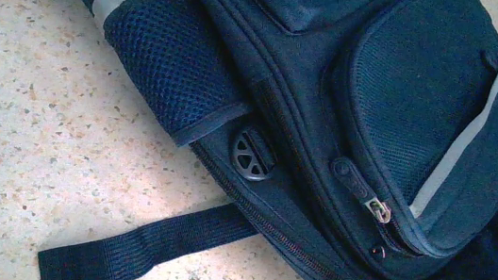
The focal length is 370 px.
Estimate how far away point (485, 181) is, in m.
0.266
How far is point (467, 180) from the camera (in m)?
0.247
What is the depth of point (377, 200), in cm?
20.2
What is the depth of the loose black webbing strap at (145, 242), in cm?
21.5
